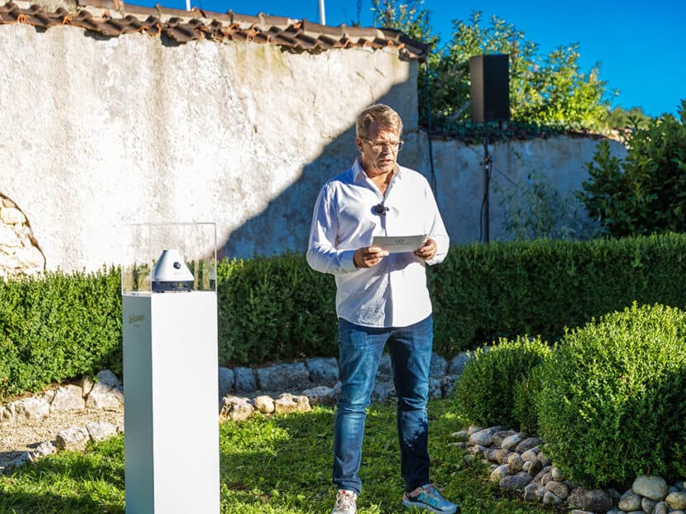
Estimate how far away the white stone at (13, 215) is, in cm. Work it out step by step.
Opposite edges: (0, 216), (25, 216)
Real size ≈ 27.7 cm
Size in pixels = 25 − 0 = 25 px
Focal length ≈ 820 px
Distance = focal length × real size ÷ size in pixels = 820 × 27.7 ÷ 25 = 908.6 cm
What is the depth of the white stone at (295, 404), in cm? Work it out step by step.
Opposite edges: (274, 404), (309, 402)
Real size ≈ 30.1 cm
Size in pixels = √((309 − 274)² + (404 − 402)²) = 35 px
Distance = focal length × real size ÷ size in pixels = 820 × 30.1 ÷ 35 = 705.2 cm
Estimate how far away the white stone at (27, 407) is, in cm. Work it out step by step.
Opposite edges: (12, 411), (49, 406)
Real size ≈ 32.9 cm
Size in pixels = √((49 − 12)² + (411 − 406)²) = 37 px
Distance = focal length × real size ÷ size in pixels = 820 × 32.9 ÷ 37 = 729.1 cm
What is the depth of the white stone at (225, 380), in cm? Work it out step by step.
Opposite edges: (223, 366), (224, 395)
Real size ≈ 28.7 cm
Size in pixels = √((224 − 223)² + (395 − 366)²) = 29 px
Distance = focal length × real size ÷ size in pixels = 820 × 28.7 ÷ 29 = 811.5 cm
